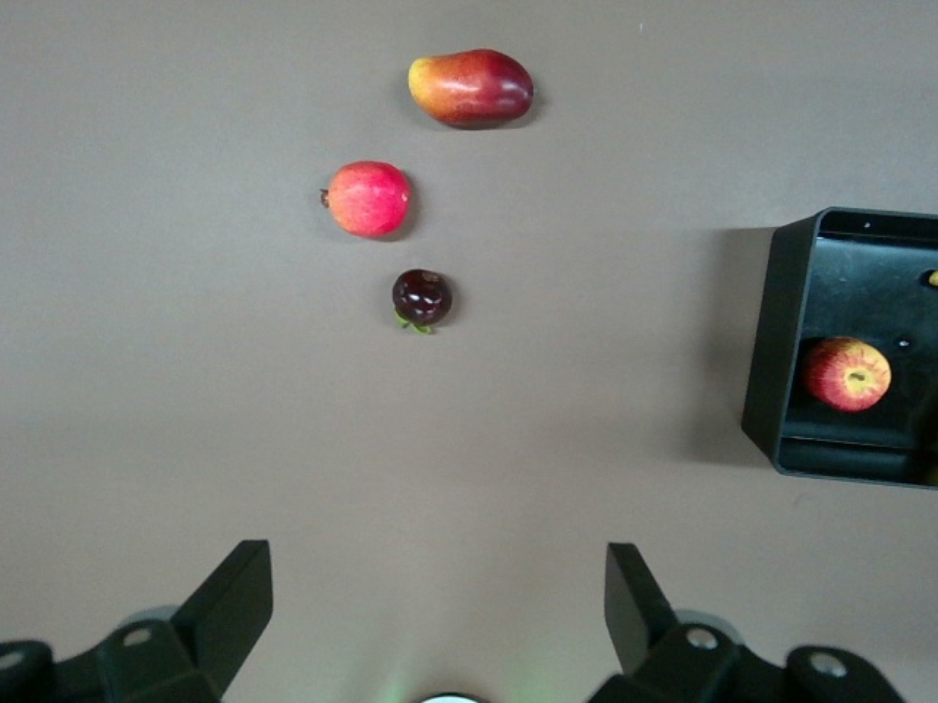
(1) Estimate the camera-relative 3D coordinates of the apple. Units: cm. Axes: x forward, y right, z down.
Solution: (53.7, 35.6, 1.6)
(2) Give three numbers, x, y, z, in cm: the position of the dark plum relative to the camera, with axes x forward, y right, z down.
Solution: (56.5, -5.1, -5.9)
